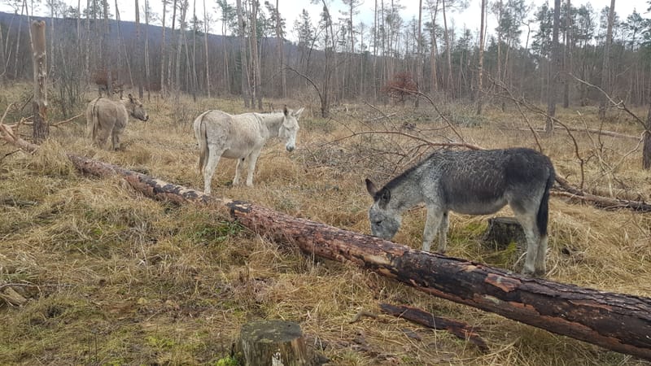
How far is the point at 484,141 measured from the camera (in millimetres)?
13117

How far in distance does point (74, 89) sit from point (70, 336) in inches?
643

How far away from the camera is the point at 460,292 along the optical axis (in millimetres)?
3549

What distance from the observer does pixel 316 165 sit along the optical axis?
391 inches

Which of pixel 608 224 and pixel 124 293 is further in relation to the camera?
pixel 608 224

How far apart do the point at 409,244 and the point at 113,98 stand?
89.0 ft

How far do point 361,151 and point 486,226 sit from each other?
4.28 m

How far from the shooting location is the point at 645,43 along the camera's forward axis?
33312 millimetres

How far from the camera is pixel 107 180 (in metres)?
7.32

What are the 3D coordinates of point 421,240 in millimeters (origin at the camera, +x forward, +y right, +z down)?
(5773, 1377, 819)

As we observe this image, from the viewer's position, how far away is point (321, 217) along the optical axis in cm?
645

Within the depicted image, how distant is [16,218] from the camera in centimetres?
567

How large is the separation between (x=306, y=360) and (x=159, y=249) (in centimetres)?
303

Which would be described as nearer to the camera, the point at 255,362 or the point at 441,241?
the point at 255,362

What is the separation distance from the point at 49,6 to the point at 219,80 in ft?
69.8

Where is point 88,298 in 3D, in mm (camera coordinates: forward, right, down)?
(3854, -2260, 1105)

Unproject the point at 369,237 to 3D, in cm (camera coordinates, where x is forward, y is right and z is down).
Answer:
(453, 50, 62)

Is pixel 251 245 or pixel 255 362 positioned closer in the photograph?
pixel 255 362

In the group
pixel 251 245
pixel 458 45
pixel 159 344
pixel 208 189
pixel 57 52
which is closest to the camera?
pixel 159 344

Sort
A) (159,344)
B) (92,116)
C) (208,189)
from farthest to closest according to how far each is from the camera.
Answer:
(92,116), (208,189), (159,344)

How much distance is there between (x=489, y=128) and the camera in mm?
18172

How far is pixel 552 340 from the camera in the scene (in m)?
3.32

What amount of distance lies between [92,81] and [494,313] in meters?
38.5
